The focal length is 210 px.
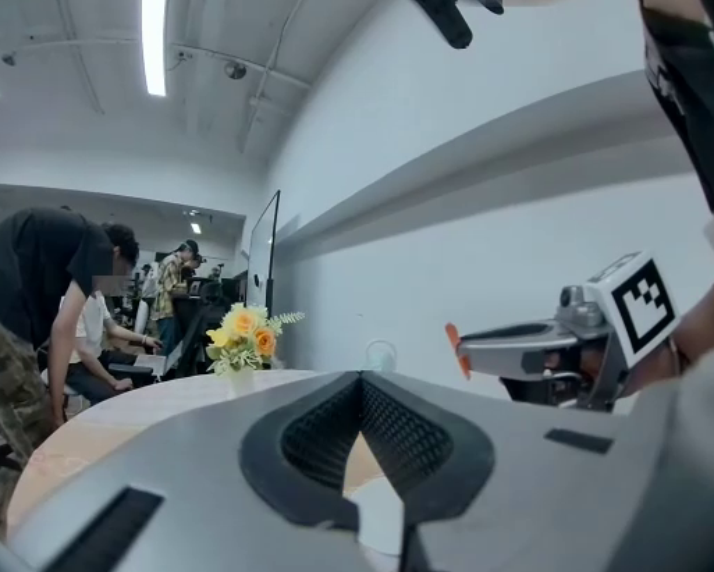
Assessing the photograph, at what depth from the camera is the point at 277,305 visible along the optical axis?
214.6cm

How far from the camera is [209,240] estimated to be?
3.723 m

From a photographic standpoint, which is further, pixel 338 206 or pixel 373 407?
pixel 338 206

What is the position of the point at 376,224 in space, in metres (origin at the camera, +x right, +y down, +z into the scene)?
(0.089, -0.278, 0.921)

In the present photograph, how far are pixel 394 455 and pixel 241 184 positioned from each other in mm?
3588

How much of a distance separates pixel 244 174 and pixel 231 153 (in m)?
0.406

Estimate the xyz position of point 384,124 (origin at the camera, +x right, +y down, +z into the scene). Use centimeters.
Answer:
(10.6, -59.9, 64.6)

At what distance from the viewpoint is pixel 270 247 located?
1.197m

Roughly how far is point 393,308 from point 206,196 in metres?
3.145

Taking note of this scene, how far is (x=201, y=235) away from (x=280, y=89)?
3330mm

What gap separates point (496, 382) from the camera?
49.5 cm

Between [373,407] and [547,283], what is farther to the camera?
[547,283]

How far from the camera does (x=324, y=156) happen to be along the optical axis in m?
1.053

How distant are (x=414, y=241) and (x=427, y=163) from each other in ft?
0.928

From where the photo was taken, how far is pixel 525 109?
11.19 inches

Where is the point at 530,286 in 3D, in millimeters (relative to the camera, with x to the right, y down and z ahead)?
(434, 8, 438)

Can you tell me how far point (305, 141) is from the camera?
4.533ft

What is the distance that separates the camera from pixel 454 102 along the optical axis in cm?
41.2

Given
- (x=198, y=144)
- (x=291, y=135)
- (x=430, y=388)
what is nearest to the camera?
(x=430, y=388)

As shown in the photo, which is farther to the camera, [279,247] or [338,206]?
[279,247]

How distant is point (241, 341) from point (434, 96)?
79.7 cm

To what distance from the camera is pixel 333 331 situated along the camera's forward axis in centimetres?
118.9

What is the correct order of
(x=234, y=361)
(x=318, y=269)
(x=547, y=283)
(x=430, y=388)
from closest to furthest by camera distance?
(x=430, y=388) → (x=234, y=361) → (x=547, y=283) → (x=318, y=269)
